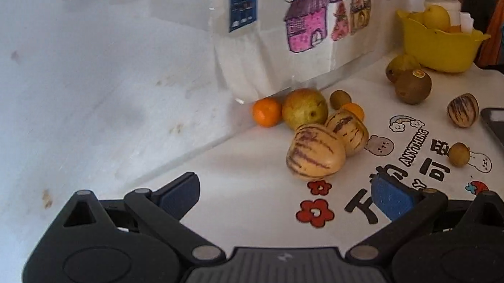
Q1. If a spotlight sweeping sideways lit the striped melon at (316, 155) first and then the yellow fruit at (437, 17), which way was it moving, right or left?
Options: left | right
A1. right

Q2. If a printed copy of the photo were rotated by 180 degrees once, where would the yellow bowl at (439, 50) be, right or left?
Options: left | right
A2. left

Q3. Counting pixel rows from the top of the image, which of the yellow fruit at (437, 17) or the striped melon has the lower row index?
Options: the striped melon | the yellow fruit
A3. the yellow fruit

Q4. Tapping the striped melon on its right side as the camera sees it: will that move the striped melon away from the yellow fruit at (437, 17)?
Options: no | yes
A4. yes

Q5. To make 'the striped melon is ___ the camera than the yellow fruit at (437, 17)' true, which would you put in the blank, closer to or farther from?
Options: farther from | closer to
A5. closer to

